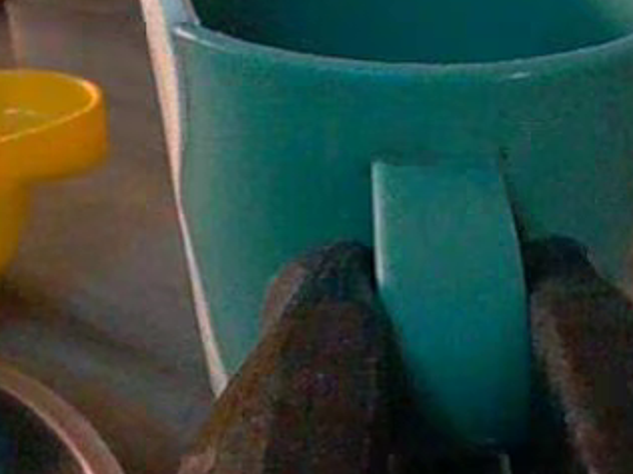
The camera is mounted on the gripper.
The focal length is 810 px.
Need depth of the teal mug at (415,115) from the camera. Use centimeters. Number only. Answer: 9
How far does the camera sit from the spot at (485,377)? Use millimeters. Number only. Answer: 75
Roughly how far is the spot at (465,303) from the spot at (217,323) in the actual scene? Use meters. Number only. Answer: 0.07
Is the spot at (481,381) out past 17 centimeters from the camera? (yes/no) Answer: no
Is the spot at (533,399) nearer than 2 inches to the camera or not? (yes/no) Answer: no
